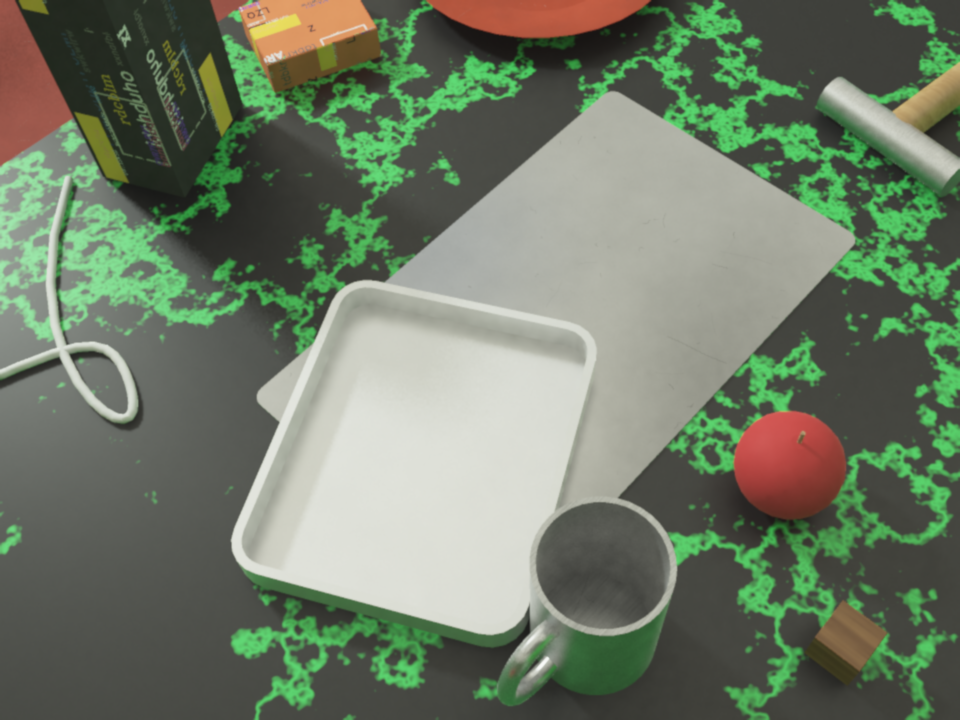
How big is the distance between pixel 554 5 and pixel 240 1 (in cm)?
153.5

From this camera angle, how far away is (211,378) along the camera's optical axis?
705 millimetres

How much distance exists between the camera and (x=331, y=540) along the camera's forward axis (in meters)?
0.638

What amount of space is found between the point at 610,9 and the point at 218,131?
0.313 metres

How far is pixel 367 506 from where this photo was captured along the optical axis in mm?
649

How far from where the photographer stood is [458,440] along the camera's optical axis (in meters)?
0.669

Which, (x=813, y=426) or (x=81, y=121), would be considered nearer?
(x=813, y=426)

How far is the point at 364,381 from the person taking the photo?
69.4 centimetres

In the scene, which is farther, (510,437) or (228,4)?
(228,4)

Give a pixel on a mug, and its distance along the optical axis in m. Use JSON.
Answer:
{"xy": [593, 587], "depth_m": 0.617}

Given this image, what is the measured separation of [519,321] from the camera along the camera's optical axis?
2.275ft

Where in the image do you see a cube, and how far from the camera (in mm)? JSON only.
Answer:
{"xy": [845, 643], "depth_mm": 571}

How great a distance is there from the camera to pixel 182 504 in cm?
65.9

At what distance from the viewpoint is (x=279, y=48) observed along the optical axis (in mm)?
822

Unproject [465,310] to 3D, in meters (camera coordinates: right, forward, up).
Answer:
(-0.009, 0.701, 0.032)

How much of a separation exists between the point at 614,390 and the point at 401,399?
133 millimetres

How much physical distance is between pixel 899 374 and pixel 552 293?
0.224 metres

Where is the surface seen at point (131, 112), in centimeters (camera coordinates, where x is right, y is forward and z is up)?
(-22.8, 72.0, 16.2)

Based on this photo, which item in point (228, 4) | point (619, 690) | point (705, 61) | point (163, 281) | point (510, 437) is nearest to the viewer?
point (619, 690)
